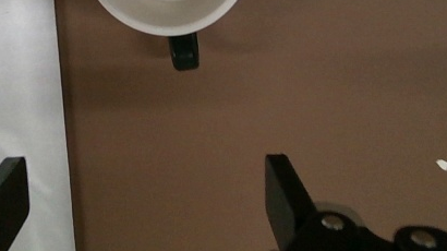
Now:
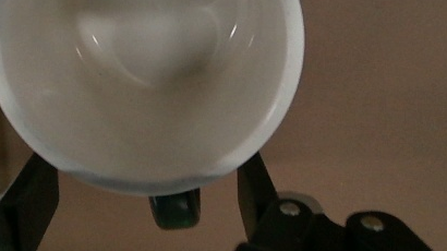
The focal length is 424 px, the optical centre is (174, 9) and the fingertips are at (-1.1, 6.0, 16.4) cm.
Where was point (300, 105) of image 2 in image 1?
[265, 18]
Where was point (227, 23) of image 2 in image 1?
out of view
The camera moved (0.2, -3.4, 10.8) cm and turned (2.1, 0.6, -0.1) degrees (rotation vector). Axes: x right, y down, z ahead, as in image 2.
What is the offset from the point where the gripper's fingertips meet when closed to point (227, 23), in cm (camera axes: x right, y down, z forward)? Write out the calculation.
Same point in image 1: out of view, so can't triangulate
Depth: about 20.5 cm
Right of the camera = (x - centre x) * depth / focal length = (227 - 174) * 20.5 / 424 = 2.6 cm
Down from the camera = (y - centre y) * depth / focal length = (23 - 9) * 20.5 / 424 = 0.7 cm
From the fingertips = (right, down, depth) - fingertips = (2.6, 0.7, 20.5) - (-1.1, 6.0, 16.4) = (3.7, -5.3, 4.1) cm
Between the fingers? no
